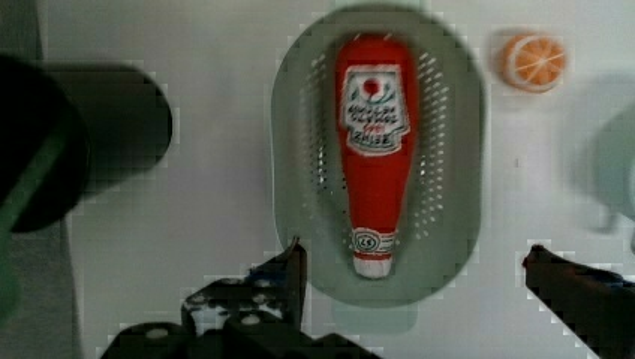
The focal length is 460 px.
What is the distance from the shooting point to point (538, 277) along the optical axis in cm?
15.8

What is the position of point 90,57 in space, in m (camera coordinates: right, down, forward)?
(-0.187, -0.094, 0.371)

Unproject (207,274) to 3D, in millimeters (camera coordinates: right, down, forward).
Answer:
(-100, 86, 396)

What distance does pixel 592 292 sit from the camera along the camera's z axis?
0.135 metres

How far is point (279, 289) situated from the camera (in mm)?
120

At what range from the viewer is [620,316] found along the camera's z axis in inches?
4.79

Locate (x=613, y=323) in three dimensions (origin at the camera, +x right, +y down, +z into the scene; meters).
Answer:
(0.078, 0.040, 0.125)

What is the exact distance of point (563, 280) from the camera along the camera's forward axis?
0.147m

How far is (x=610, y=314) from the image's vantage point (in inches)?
4.99

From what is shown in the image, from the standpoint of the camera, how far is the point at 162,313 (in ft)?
1.291

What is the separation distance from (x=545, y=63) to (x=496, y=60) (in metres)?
0.034

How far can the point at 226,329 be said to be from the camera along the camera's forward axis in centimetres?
10.0

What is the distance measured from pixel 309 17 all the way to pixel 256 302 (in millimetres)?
303

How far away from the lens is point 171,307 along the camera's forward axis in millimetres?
395
